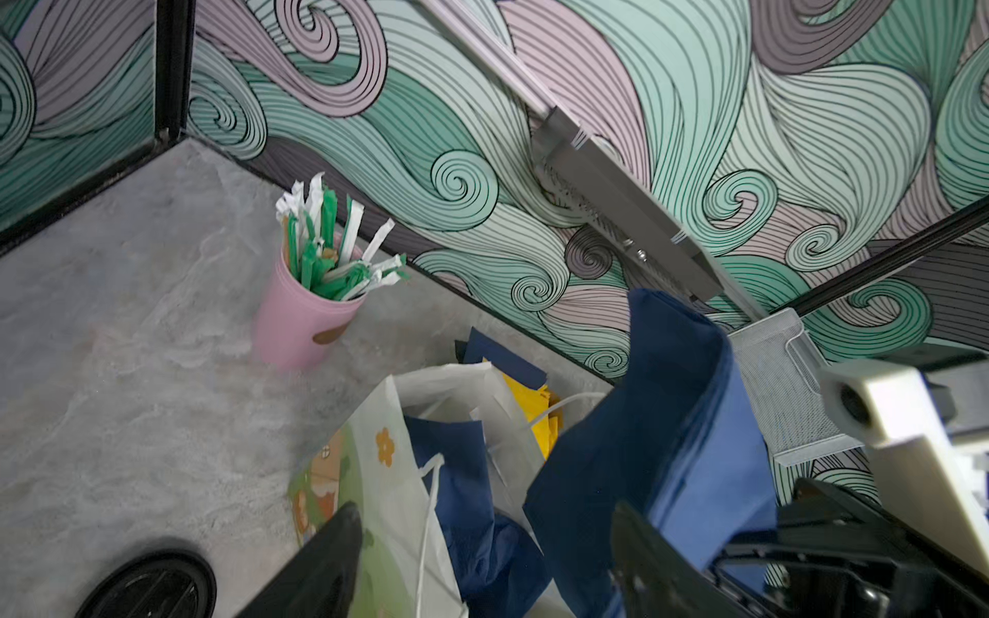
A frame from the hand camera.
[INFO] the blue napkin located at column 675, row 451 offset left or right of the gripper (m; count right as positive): +0.077
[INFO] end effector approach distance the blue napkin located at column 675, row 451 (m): 0.039
